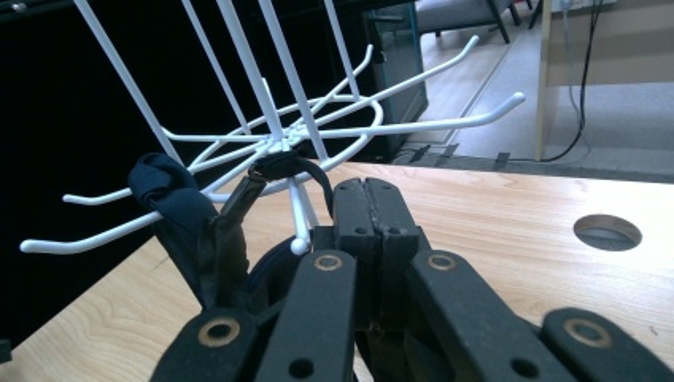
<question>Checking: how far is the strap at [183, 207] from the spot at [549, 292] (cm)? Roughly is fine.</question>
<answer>29 cm</answer>
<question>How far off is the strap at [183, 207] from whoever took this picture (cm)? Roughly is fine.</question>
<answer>12 cm</answer>
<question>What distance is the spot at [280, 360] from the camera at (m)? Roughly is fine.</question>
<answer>0.05 m</answer>
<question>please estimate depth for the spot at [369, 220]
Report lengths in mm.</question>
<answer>89 mm</answer>
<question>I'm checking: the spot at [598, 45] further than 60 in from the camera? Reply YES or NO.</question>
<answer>NO</answer>
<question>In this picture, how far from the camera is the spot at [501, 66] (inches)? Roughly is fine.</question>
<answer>93 in</answer>
